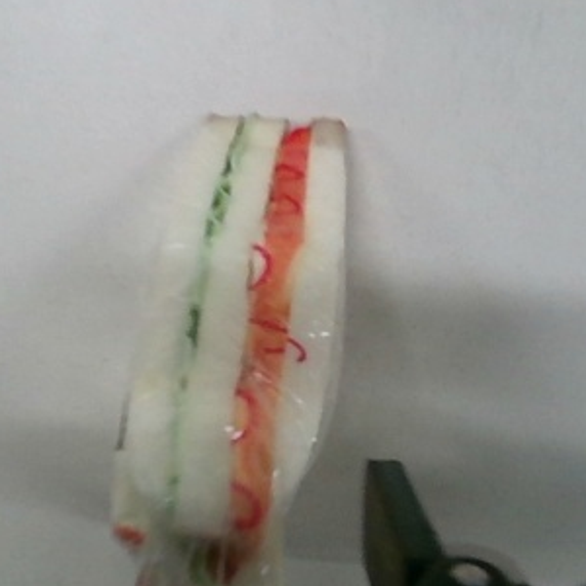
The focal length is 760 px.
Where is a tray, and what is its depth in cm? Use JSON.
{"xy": [581, 149], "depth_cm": 24.4}
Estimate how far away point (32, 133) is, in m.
0.25
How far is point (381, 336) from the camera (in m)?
0.26
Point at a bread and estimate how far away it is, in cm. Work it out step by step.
Pixel: (174, 540)
Endpoints: (135, 356), (335, 394)
Apparent span = sqrt((335 - 135)^2 + (394 - 356)^2) = 204 px
Physical span: about 5.2 cm
Distance from the camera = focal length * physical span / apparent span = 760 * 5.2 / 204 = 19.4 cm
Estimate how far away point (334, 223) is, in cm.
20.7
